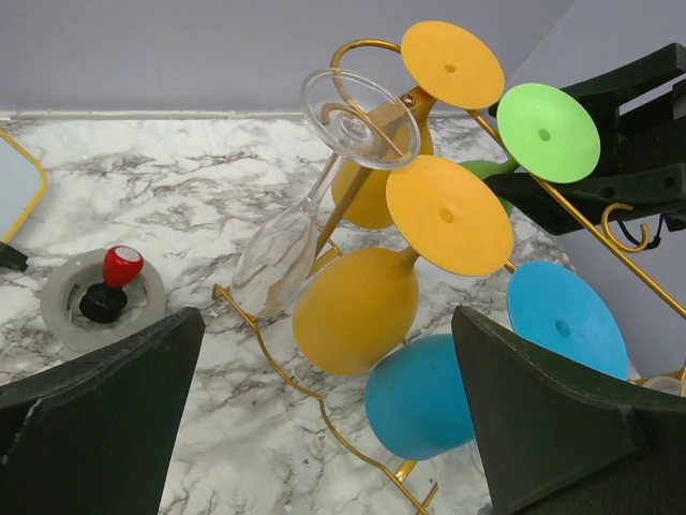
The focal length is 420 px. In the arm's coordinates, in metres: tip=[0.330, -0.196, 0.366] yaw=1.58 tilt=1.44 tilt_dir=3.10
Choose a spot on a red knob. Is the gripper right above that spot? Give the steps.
Red knob: at (122, 265)
Going straight down, the gripper lands at: (218, 452)
Error right in the image ≈ -0.122 m
Error up in the image ≈ 0.149 m
Image right, in the arm's axes = (cos(yaw), sin(yaw)) = (cos(1.58), sin(1.58)) = (-0.009, 1.000)
Image up, in the arm's axes = (-sin(yaw), cos(yaw)) = (-1.000, -0.009)
Move = error right * image right + error up * image up = -0.122 * (-0.009, 1.000) + 0.149 * (-1.000, -0.009) = (-0.148, -0.123) m
Goal = tip + move = (0.330, -0.196) + (-0.148, -0.123) = (0.182, -0.319) m
Length of the move = sqrt((-0.148)^2 + (-0.123)^2) = 0.192 m
Lined up (within 0.02 m)? 0.192 >= 0.02, so no
